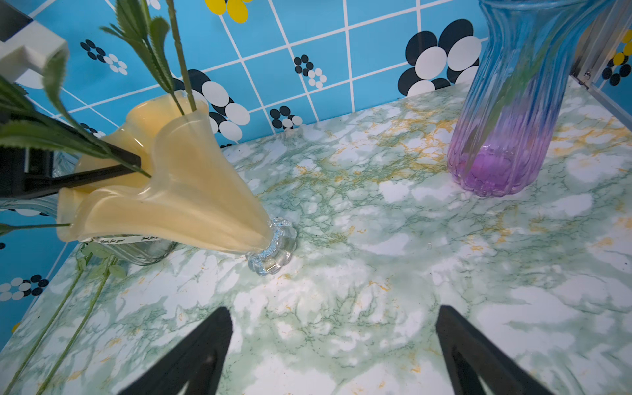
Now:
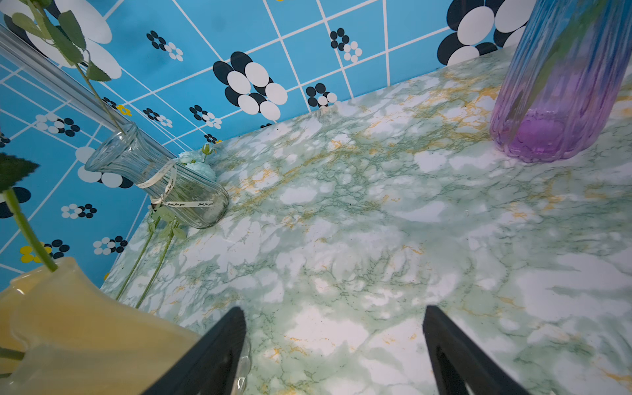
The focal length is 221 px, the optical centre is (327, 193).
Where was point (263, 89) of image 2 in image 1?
[222, 109]
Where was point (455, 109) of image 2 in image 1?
[415, 140]
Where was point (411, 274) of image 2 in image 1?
[378, 313]
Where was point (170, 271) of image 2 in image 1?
[103, 318]
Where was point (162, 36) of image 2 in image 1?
[100, 46]
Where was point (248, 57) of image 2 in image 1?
[205, 76]
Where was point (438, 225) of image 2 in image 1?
[403, 259]
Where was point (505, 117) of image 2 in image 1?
[461, 150]
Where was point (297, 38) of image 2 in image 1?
[259, 60]
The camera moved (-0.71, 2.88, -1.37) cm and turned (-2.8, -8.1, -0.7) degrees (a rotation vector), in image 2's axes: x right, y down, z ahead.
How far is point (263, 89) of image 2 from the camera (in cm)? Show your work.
In image 1: (222, 109)
Lens distortion: small, but non-square pixels can throw off triangulation
Estimated depth: about 54.5 cm
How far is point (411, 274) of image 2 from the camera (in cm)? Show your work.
In image 1: (378, 313)
Lens distortion: small, but non-square pixels can throw off triangulation
Estimated depth: about 27.5 cm
